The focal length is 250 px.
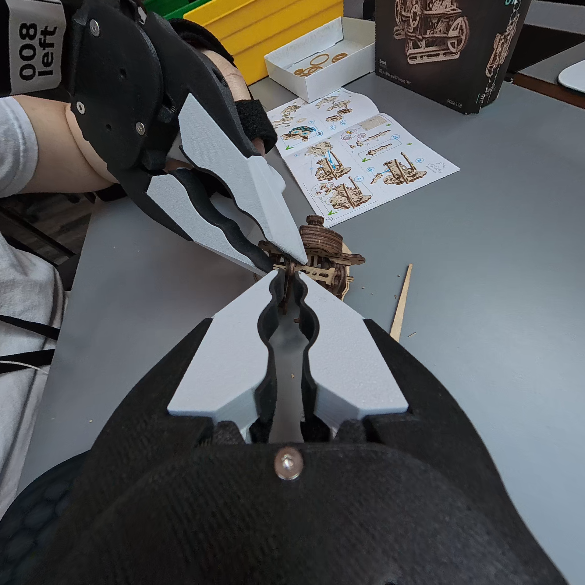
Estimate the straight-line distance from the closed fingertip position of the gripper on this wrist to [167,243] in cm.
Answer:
21.6

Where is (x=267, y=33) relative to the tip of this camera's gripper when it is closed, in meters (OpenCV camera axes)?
(-0.043, -0.456, 0.292)

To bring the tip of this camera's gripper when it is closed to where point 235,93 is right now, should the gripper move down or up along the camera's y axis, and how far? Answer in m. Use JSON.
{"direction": "up", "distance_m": 0.120}

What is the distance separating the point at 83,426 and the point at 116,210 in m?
0.308

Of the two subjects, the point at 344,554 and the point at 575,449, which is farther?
the point at 575,449

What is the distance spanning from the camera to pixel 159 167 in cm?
14.9

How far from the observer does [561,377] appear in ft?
0.456

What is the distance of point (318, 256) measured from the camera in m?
0.162

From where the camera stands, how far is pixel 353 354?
80mm

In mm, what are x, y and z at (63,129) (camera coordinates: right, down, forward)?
(-287, -205, 308)

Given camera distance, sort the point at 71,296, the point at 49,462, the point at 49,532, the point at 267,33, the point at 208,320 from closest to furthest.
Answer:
the point at 208,320
the point at 49,532
the point at 49,462
the point at 71,296
the point at 267,33

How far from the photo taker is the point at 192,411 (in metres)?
0.064

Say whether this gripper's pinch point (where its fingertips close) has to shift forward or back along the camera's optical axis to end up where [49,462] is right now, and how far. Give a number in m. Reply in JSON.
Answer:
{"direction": "forward", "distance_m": 0.039}

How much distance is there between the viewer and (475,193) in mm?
219

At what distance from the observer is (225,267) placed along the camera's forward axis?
253 millimetres

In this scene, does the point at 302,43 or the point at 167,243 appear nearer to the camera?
the point at 167,243

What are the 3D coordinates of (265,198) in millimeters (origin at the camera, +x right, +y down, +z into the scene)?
(-15, -51, 132)

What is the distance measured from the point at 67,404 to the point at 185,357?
227 mm

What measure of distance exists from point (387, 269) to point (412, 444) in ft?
0.541

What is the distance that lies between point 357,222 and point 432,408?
20.1cm

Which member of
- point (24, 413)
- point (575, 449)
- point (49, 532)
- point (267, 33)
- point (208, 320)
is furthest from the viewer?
point (267, 33)

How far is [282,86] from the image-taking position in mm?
452

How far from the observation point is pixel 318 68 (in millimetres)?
451

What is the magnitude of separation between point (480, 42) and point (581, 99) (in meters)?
0.120

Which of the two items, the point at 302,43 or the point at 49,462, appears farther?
the point at 302,43

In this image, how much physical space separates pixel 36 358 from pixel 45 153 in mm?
246

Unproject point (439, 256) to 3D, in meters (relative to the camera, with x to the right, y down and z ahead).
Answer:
(0.118, -0.029, 0.197)
